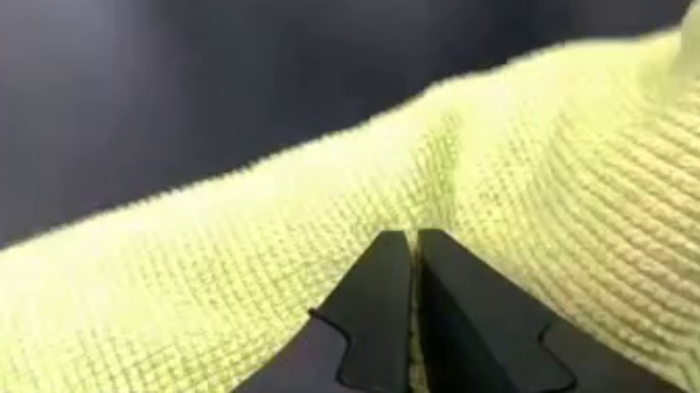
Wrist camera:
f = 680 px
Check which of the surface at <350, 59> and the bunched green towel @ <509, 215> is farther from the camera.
The surface at <350, 59>
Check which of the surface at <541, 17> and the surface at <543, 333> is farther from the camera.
The surface at <541, 17>
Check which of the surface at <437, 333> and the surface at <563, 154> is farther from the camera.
The surface at <563, 154>
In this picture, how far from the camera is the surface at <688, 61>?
108 millimetres
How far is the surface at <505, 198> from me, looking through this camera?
112 millimetres
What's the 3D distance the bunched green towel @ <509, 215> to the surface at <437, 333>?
31 millimetres
